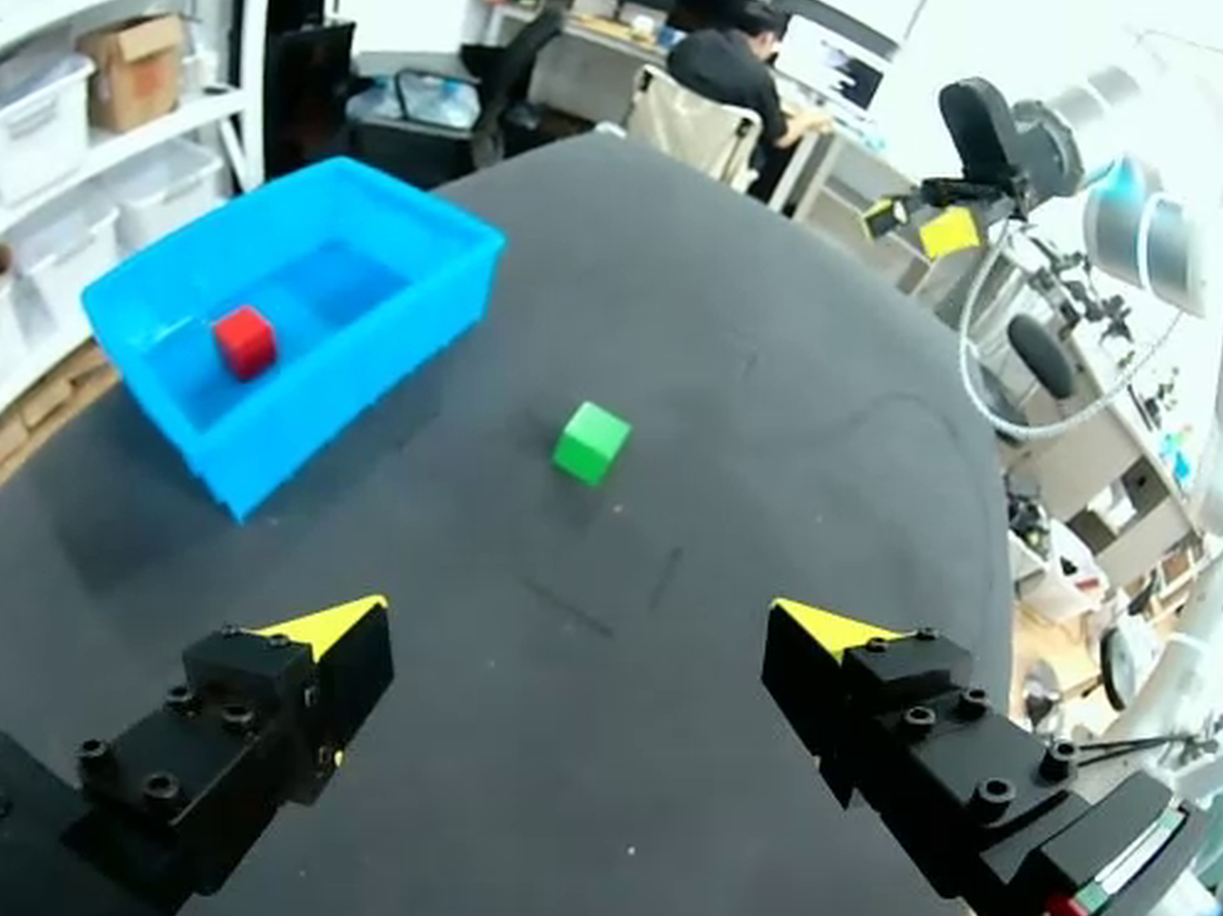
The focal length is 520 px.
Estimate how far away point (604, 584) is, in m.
0.260
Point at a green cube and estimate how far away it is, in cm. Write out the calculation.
Position in the image: (594, 441)
Opposite edges: (571, 478), (607, 411)
Size in pixels = √((607 - 571)² + (478 - 411)²) = 76 px
Actual size ≈ 4.4 cm
Distance = focal length · actual size / size in pixels = 520 · 4.4 / 76 = 30.1 cm
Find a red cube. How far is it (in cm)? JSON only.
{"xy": [242, 341], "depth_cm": 25.2}
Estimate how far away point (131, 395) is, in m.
0.237
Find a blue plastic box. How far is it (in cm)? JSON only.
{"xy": [353, 387], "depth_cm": 26.0}
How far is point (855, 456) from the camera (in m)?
0.388
